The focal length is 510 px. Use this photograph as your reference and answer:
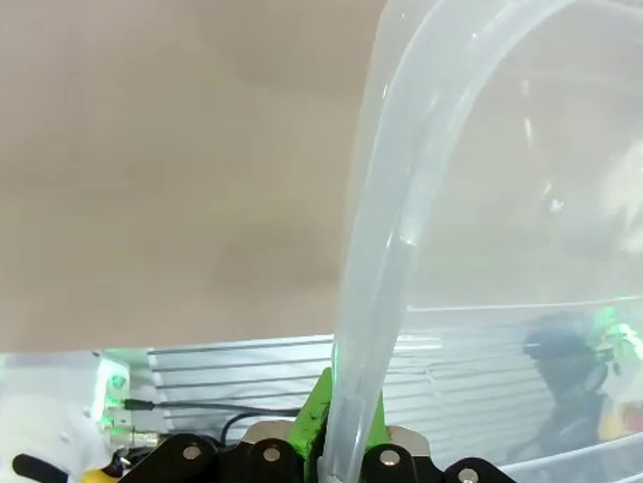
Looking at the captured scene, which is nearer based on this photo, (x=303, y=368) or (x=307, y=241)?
(x=307, y=241)

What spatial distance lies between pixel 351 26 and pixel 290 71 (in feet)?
0.14

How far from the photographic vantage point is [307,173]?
320mm

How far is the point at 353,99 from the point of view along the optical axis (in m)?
0.30

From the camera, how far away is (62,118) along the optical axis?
0.897ft

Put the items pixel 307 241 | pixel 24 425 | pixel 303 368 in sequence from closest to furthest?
pixel 307 241
pixel 24 425
pixel 303 368

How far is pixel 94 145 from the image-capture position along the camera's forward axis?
0.29 metres

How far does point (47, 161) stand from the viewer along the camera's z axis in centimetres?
28.5

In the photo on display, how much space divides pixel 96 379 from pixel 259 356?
0.20 metres

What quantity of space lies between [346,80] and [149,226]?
0.15 metres

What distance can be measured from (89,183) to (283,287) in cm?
15.4

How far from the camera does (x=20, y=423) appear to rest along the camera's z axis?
1.368ft

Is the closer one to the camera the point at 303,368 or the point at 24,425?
the point at 24,425

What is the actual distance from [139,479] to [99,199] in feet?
0.81

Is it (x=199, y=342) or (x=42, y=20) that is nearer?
(x=42, y=20)

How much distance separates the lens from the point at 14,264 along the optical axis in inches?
12.54

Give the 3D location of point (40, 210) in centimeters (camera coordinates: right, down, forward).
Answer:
(-18.5, -2.3, 30.1)

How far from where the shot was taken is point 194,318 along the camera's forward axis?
0.37 m

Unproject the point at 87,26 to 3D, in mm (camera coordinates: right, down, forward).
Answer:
(-129, -122, 248)

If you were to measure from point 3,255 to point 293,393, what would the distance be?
41.9 centimetres

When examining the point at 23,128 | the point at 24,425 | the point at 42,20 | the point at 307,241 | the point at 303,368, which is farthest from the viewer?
the point at 303,368

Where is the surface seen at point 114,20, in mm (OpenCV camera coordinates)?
(-113, -124, 249)

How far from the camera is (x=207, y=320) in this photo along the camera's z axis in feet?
1.22
